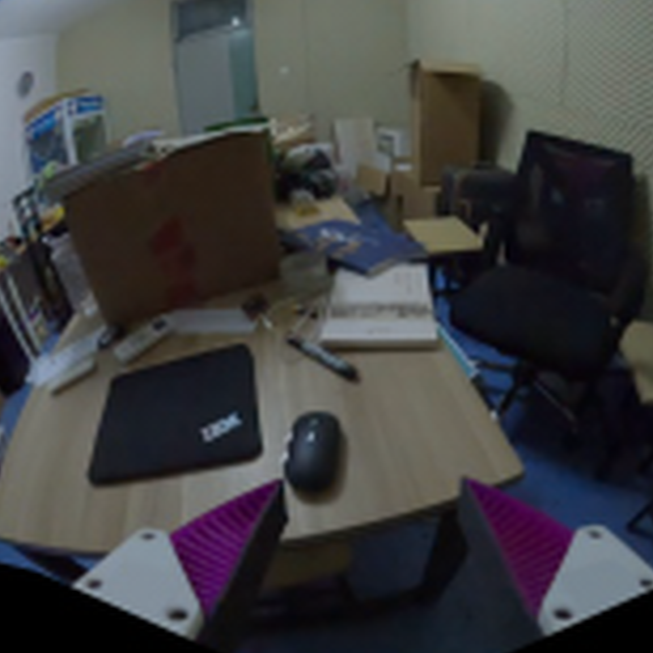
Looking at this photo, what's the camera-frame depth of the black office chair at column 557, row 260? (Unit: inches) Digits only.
44

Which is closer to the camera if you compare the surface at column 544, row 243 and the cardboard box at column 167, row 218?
cardboard box at column 167, row 218

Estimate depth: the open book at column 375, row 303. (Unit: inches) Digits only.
24

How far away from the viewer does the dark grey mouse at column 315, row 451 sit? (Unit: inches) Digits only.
14

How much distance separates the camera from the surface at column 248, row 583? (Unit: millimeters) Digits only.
94

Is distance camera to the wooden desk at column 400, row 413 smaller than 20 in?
Yes.

